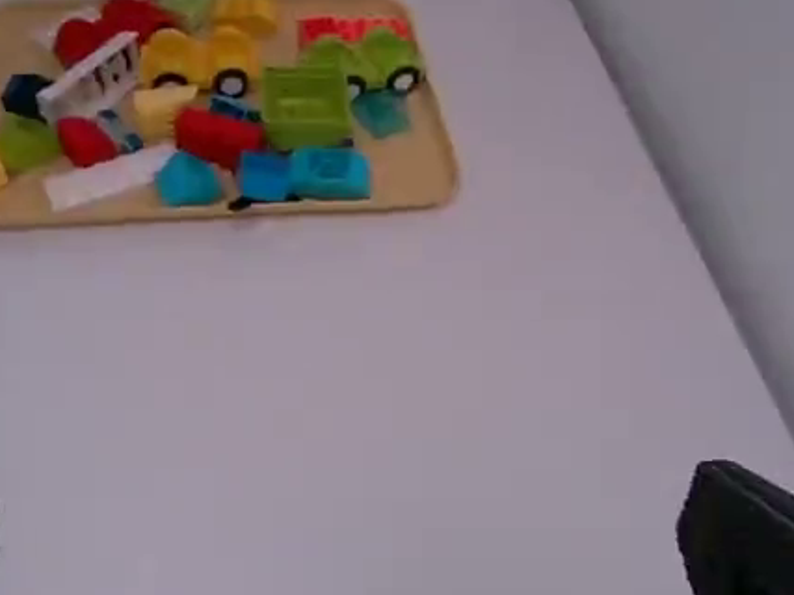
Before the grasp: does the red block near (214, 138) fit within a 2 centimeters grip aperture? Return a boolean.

False

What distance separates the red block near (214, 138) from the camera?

52.6 centimeters.

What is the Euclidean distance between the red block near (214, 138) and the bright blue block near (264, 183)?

5.5 centimeters.

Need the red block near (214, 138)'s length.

6.2 centimeters.

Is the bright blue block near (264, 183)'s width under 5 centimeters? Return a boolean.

True

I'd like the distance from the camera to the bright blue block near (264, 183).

50.6 centimeters.

